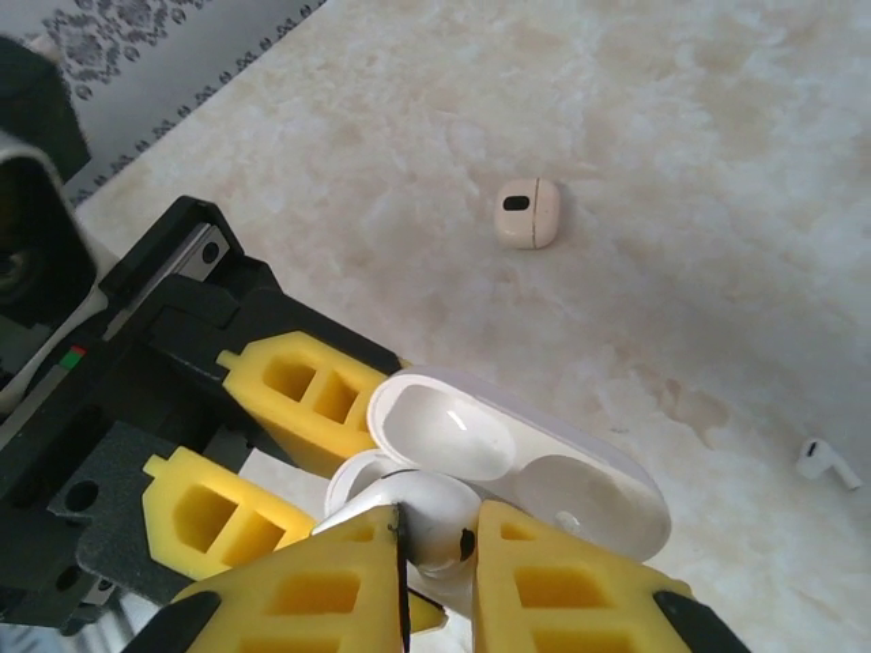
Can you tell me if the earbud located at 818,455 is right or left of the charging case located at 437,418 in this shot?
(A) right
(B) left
A
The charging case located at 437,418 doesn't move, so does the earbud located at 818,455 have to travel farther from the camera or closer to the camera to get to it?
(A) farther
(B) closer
B
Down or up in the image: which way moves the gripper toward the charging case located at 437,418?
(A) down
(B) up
B
